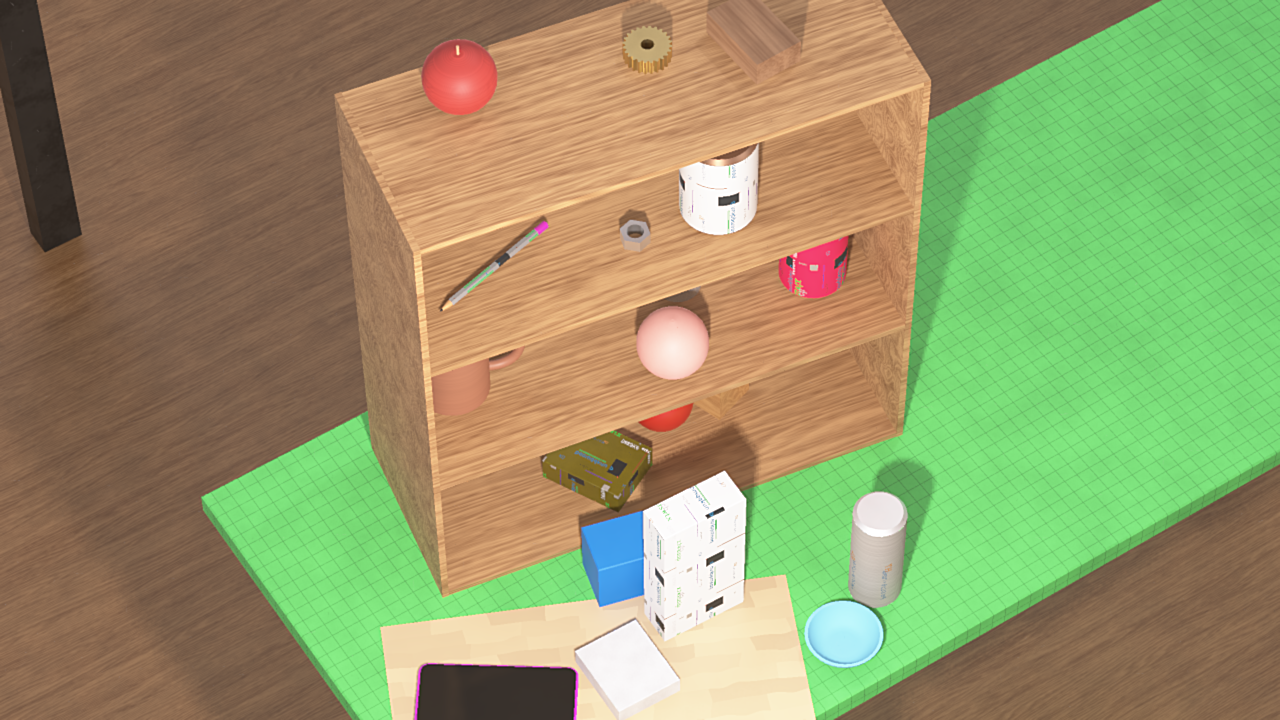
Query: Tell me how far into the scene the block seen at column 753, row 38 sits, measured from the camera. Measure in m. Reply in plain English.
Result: Looks like 3.55 m.
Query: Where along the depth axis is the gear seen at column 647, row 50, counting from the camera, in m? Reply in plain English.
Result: Close to 3.56 m.
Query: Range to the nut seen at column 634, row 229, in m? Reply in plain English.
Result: 3.68 m or so.
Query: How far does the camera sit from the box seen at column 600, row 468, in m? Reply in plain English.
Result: Roughly 3.93 m.
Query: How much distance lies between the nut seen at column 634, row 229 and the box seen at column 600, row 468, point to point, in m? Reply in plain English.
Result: Around 0.34 m, point to point.
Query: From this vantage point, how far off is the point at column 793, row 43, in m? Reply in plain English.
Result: About 3.55 m from the camera.
